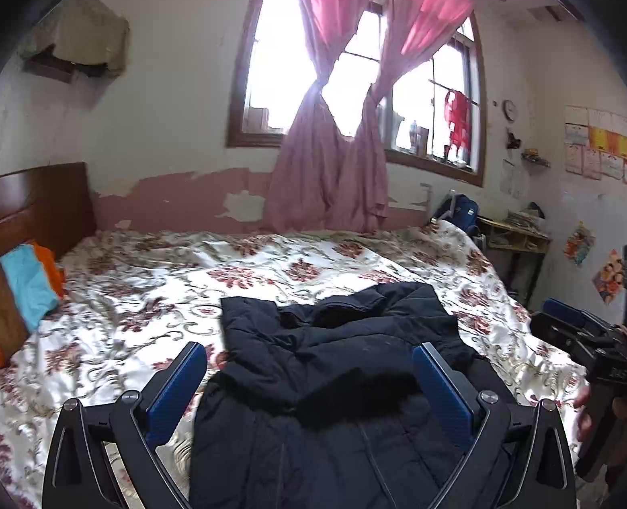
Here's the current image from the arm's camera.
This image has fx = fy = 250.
Q1. the depth at the large black padded jacket at pixel <333, 356>?
A1. 0.4 metres.

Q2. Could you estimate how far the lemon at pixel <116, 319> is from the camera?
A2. I can't answer that: there isn't a lemon in the photo.

Q3. Do you have the desk in sight? Answer yes or no.
A3. Yes.

